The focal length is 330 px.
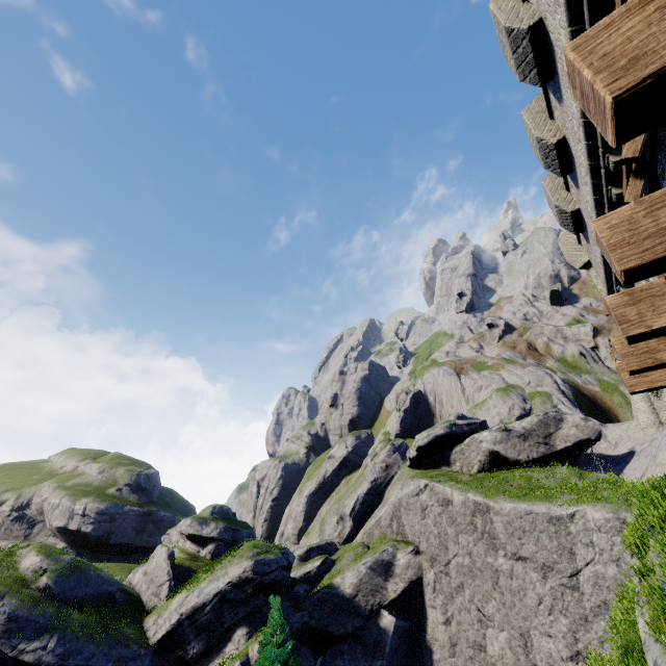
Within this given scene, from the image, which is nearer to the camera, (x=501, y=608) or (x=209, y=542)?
(x=501, y=608)

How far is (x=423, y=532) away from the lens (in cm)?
3238

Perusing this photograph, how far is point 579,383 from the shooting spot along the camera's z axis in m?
56.4

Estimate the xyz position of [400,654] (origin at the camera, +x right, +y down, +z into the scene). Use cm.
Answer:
(603, 2883, 2991)

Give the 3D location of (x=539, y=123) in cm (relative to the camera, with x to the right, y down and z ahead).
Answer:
(556, -565, 897)

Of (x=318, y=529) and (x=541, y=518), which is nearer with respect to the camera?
(x=541, y=518)

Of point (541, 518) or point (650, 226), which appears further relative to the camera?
point (541, 518)

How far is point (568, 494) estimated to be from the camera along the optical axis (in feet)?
82.4

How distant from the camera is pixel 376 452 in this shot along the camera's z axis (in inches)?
2105

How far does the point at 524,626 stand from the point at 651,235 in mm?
31824

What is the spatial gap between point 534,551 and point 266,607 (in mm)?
21206

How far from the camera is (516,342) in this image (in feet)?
236

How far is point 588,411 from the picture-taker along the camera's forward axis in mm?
49562

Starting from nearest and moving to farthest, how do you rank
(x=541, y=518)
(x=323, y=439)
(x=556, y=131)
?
(x=556, y=131) < (x=541, y=518) < (x=323, y=439)

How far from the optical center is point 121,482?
175 ft

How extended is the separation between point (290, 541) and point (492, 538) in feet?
142

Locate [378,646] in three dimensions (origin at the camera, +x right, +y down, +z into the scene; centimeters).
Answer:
(397, 2754, 2923)

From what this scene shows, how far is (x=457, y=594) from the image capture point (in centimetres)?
2848

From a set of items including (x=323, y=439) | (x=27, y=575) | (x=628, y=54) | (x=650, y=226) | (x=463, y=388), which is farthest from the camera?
(x=323, y=439)

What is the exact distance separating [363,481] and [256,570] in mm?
23189

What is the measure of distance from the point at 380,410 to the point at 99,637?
6229 cm

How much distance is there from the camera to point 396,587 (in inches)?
1238

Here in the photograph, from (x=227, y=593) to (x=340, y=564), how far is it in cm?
1284
